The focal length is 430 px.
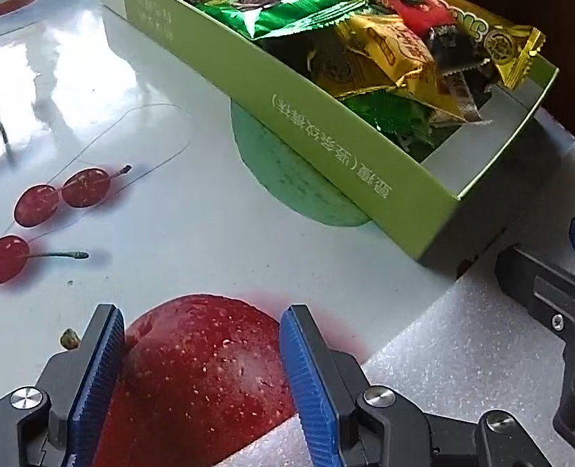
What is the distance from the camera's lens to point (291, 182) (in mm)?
163

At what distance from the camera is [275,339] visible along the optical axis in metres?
0.128

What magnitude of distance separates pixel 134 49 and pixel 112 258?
0.127 m

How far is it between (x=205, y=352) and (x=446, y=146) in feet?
0.456

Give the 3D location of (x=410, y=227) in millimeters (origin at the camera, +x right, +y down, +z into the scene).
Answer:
(43, -2, 144)

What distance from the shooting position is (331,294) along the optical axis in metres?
0.140

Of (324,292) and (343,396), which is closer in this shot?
(343,396)

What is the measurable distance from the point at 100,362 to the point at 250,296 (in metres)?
0.056

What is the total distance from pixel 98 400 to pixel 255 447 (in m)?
0.045

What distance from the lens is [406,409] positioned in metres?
0.079

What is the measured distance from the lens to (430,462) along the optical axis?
2.56 inches

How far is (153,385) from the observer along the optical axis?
0.372 feet

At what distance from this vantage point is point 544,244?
6.49 inches

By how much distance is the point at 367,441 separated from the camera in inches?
2.88

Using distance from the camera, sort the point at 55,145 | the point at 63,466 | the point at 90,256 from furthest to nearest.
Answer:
the point at 55,145 → the point at 90,256 → the point at 63,466

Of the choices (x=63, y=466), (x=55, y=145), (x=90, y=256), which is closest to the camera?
(x=63, y=466)

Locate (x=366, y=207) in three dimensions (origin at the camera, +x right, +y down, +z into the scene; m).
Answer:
(0.029, -0.009, 0.156)

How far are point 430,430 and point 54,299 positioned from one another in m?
0.114

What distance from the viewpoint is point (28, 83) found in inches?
6.87

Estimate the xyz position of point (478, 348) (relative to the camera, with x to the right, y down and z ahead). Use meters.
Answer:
(0.066, 0.038, 0.130)

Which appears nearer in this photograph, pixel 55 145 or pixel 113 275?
pixel 113 275

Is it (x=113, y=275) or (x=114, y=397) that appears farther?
(x=113, y=275)

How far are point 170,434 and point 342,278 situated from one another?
7.4 centimetres
